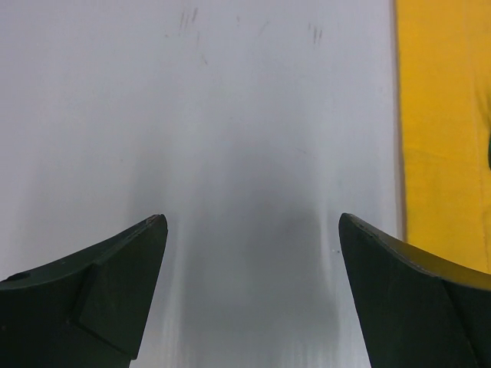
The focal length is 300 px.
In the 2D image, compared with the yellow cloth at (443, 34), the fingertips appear lower.
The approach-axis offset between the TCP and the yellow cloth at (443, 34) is 5.0 in.
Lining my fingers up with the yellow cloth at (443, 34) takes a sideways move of 5.1 in right.
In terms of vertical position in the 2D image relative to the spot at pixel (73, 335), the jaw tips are further up.
